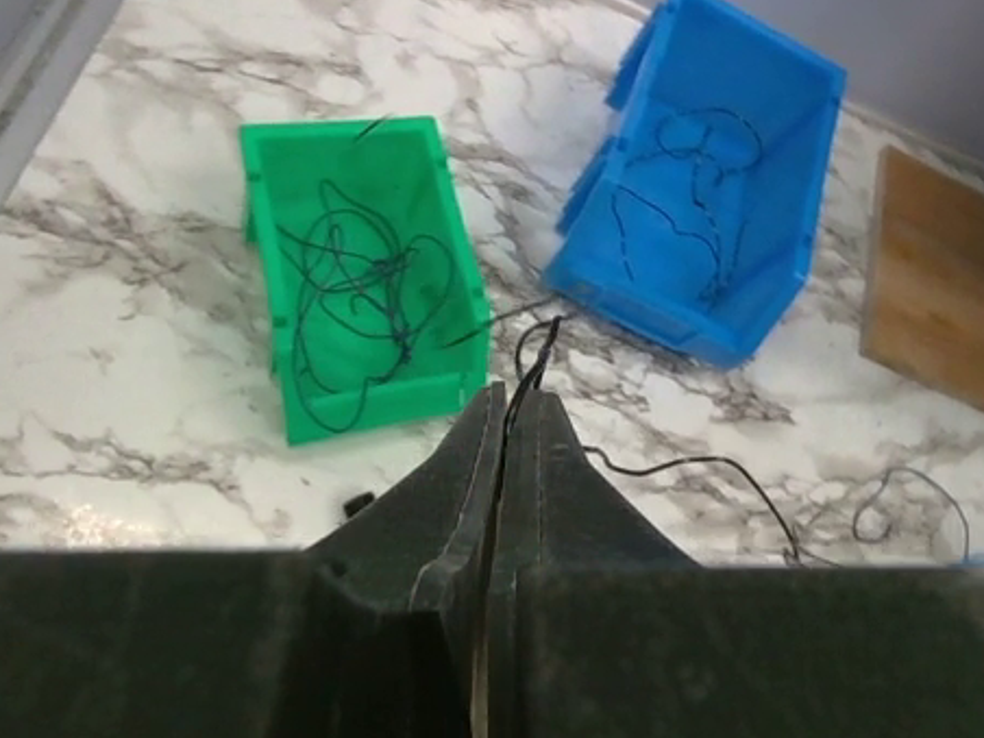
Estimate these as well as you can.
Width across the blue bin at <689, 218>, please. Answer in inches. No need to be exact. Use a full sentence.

The true width of the blue bin at <689, 218> is 6 in.

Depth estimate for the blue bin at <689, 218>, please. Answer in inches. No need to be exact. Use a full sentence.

Along the camera's viewing axis, the blue bin at <689, 218> is 27 in out.

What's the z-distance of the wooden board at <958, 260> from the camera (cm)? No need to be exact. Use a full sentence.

The z-distance from the camera to the wooden board at <958, 260> is 76 cm.

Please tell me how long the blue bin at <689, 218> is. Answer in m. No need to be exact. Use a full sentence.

Measured along its longest side, the blue bin at <689, 218> is about 0.25 m.

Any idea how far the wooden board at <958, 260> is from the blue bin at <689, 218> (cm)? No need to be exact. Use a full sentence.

The direct distance between the wooden board at <958, 260> and the blue bin at <689, 218> works out to 27 cm.

